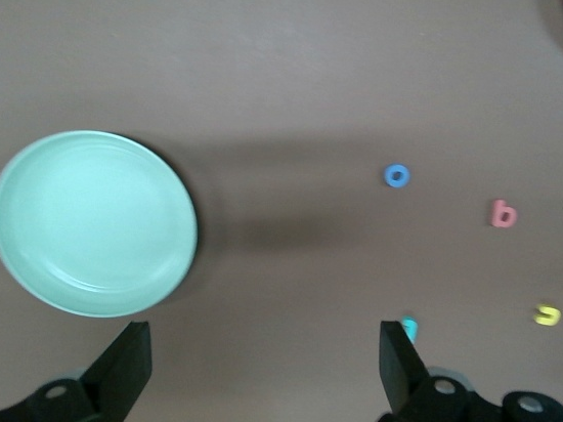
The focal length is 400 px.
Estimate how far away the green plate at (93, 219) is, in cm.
42.8
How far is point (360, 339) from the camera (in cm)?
47.6
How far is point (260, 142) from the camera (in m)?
0.416
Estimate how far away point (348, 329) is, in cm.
47.2
